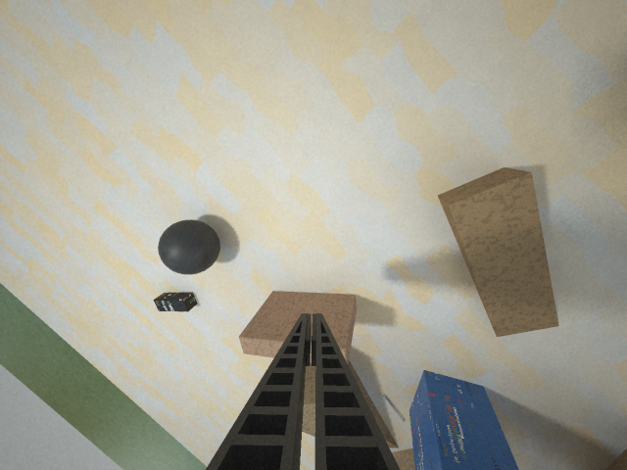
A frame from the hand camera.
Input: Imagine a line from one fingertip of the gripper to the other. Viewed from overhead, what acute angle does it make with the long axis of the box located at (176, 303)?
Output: About 11°
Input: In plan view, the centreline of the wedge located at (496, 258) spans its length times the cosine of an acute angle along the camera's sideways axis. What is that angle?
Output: About 61°
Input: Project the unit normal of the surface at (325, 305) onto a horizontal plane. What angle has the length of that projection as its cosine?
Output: About 0°
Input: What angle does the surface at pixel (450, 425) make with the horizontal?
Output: About 90°
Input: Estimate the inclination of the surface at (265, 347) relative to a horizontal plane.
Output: About 0°
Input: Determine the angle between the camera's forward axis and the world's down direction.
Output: About 26°
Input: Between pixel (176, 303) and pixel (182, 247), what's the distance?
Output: About 12.3 cm
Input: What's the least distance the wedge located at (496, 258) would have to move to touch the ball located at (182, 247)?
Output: About 20.8 cm
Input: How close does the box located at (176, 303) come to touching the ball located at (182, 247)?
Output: About 6.3 cm
